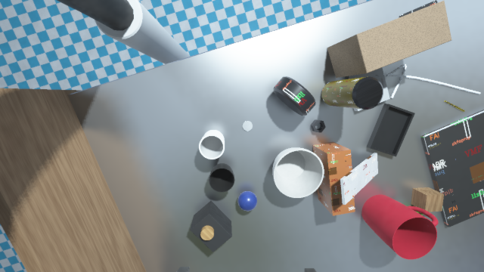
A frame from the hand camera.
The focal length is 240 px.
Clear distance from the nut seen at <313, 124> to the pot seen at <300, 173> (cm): 4.7cm
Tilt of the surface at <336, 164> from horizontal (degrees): 0°
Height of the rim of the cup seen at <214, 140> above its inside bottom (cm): 6.0cm
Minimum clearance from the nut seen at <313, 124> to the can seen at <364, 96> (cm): 3.6cm
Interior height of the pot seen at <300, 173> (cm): 6.3cm
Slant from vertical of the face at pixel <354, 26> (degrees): 90°
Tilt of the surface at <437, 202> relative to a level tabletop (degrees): 0°
